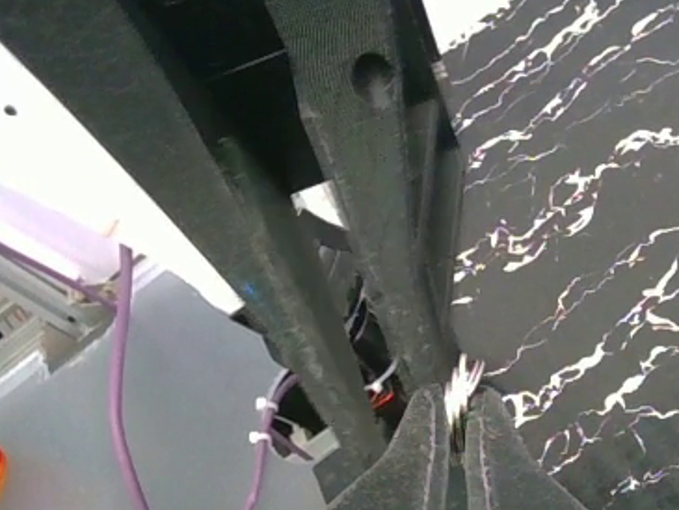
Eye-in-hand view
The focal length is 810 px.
Query: Tell which is farther away: the point at <157, 159> or the point at <480, 348>.
Result: It would be the point at <480, 348>.
Query: Which is closest to the camera between the point at <322, 144> and the point at <67, 235>?
Result: Should be the point at <322, 144>.
Query: How far is the point at <265, 216> from me, looking through this camera in mm? A rough figure will do.
Result: The point at <265, 216> sits about 164 mm away.
Query: What's the camera's distance to the point at <69, 80> in mm? A rough figure will do.
Result: Close to 148 mm.
Query: Determine whether the point at <300, 4> is located at a distance greater than 61 mm from the camera. (yes/no)
Result: Yes
